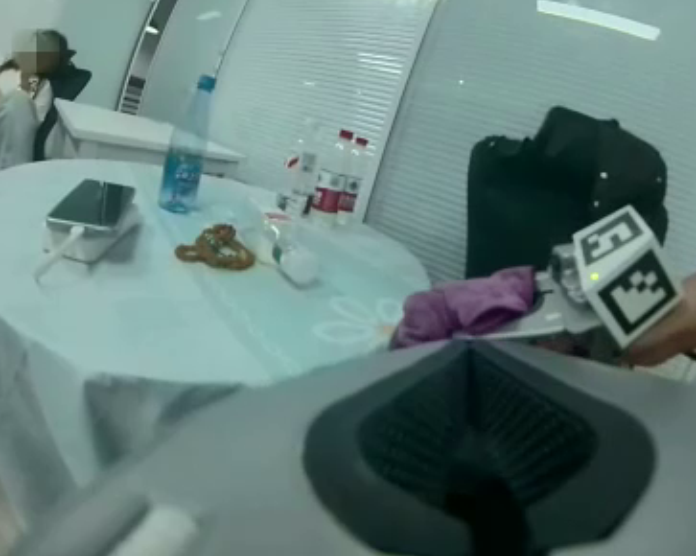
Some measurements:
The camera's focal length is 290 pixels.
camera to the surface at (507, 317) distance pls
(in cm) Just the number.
22.5
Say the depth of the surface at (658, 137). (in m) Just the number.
0.398
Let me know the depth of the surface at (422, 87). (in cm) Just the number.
73.6
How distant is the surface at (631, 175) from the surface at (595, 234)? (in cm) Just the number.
43.5
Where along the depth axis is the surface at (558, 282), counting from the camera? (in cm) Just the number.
21.5
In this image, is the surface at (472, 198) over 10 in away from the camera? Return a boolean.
true
